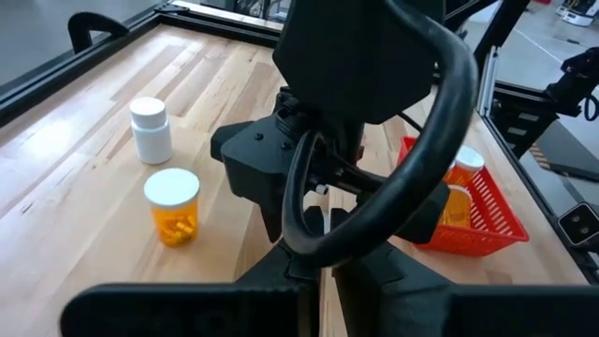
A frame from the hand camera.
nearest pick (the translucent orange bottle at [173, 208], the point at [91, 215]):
translucent orange bottle at [173, 208]
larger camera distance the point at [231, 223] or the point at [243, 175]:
point at [231, 223]
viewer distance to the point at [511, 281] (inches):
13.2
